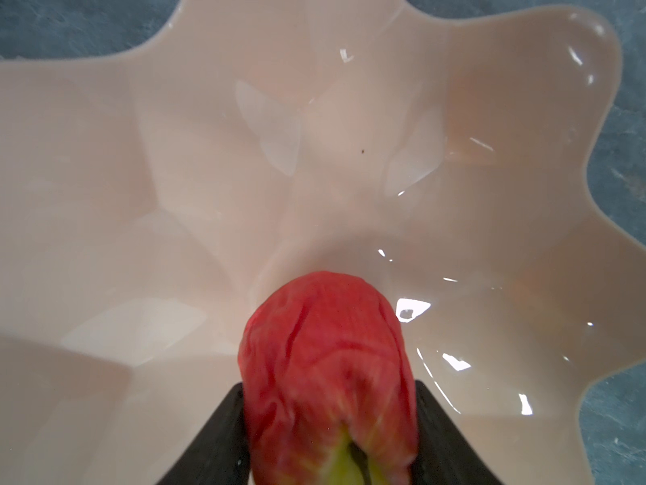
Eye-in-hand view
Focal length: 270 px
<question>Is the red fruit seen at column 321, row 335 or the bowl seen at column 157, row 188 the nearer one? Tell me briefly.</question>
<answer>Closer: the red fruit</answer>
<question>How far are the bowl seen at column 157, row 188 and the red fruit seen at column 321, row 335 from each other? Answer in centimeters. Roughly is fine. Tell me briefly.</question>
<answer>Best guess: 8 centimetres.</answer>
<question>I wonder if the spot at column 563, row 190 is further away from the camera than the spot at column 641, row 224. Yes or no?</question>
<answer>no</answer>
<question>Say the depth of the spot at column 252, row 329. Answer in centimeters. Roughly is fine. Tell me briefly.</question>
<answer>Maybe 8 centimetres.</answer>
<question>Estimate how far from the lens the spot at column 545, row 299 is. Answer in centimeters. Roughly is fine. Answer in a sentence.</question>
<answer>Its depth is about 12 centimetres.</answer>
<question>Estimate the distance from the camera to the spot at column 121, row 100. Answer in centimeters. Roughly is fine. Answer in a sentence.</question>
<answer>The camera is 8 centimetres from the spot at column 121, row 100.</answer>
<question>Between the spot at column 563, row 190 and the spot at column 545, row 299, what's the distance? Answer in centimeters. Roughly is fine. Tell me briefly.</question>
<answer>Straight line: 5 centimetres.</answer>
<question>I need to know which of the spot at column 66, row 298 and the spot at column 458, row 243 is farther from the camera. Tell me briefly.</question>
<answer>Looks like the spot at column 458, row 243.</answer>
